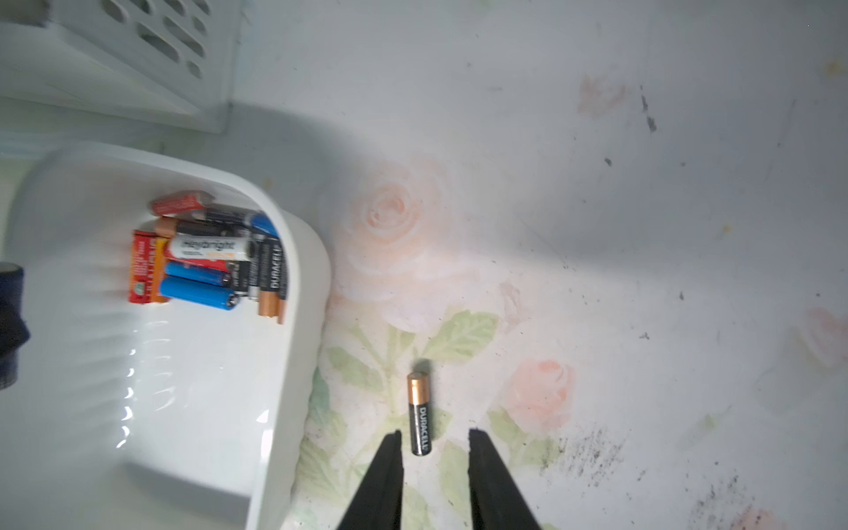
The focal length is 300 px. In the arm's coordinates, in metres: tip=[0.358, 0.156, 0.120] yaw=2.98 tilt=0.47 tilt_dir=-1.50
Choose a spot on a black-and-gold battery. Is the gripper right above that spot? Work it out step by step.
Black-and-gold battery: at (416, 380)
Where the gripper would land: (444, 350)
Error right in the image ≈ -0.018 m
Error up in the image ≈ -0.015 m
Image right, in the arm's axes = (cos(yaw), sin(yaw)) = (cos(2.98), sin(2.98)) = (-0.987, 0.161)
Image up, in the arm's axes = (-sin(yaw), cos(yaw)) = (-0.161, -0.987)
Move = error right · image right + error up · image up = -0.018 · (-0.987, 0.161) + (-0.015) · (-0.161, -0.987) = (0.020, 0.012) m
Target = tip + move = (0.358, 0.156) + (0.020, 0.012) = (0.378, 0.168) m
Distance to move = √(0.020² + 0.012²) = 0.023 m
Lined up (within 0.02 m)? 0.023 ≥ 0.02, so no
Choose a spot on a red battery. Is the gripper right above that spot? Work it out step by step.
Red battery: at (142, 238)
Where the gripper would land: (444, 350)
Error right in the image ≈ -0.208 m
Error up in the image ≈ 0.069 m
Image right, in the arm's axes = (cos(yaw), sin(yaw)) = (cos(2.98), sin(2.98)) = (-0.987, 0.161)
Image up, in the arm's axes = (-sin(yaw), cos(yaw)) = (-0.161, -0.987)
Move = error right · image right + error up · image up = -0.208 · (-0.987, 0.161) + 0.069 · (-0.161, -0.987) = (0.194, -0.102) m
Target = tip + move = (0.358, 0.156) + (0.194, -0.102) = (0.552, 0.054) m
Distance to move = √(0.194² + (-0.102)²) = 0.219 m
Lined up (within 0.02 m)? 0.219 ≥ 0.02, so no
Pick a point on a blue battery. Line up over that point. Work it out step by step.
Blue battery: at (178, 288)
Where the gripper would land: (444, 350)
Error right in the image ≈ -0.182 m
Error up in the image ≈ 0.038 m
Image right, in the arm's axes = (cos(yaw), sin(yaw)) = (cos(2.98), sin(2.98)) = (-0.987, 0.161)
Image up, in the arm's axes = (-sin(yaw), cos(yaw)) = (-0.161, -0.987)
Move = error right · image right + error up · image up = -0.182 · (-0.987, 0.161) + 0.038 · (-0.161, -0.987) = (0.174, -0.067) m
Target = tip + move = (0.358, 0.156) + (0.174, -0.067) = (0.532, 0.089) m
Distance to move = √(0.174² + (-0.067)²) = 0.186 m
Lined up before moving (within 0.02 m)? 0.186 ≥ 0.02, so no
